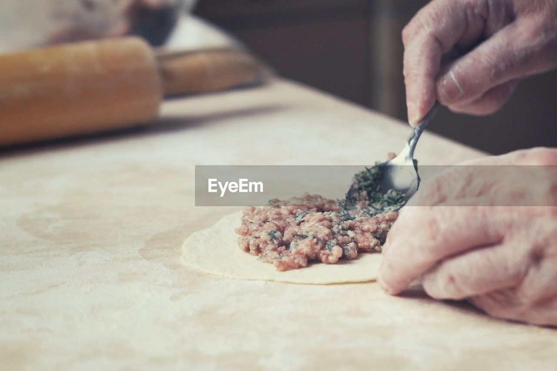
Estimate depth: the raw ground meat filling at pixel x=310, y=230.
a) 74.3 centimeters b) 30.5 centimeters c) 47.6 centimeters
c)
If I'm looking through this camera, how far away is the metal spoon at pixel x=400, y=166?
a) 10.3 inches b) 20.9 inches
b)
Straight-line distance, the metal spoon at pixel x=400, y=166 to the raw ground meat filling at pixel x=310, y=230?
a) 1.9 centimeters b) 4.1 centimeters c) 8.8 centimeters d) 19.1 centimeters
c)
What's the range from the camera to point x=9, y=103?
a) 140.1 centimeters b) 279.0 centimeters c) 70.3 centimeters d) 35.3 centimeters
c)
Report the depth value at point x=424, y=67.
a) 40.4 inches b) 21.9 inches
b)
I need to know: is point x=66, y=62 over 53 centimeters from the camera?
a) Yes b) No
a)
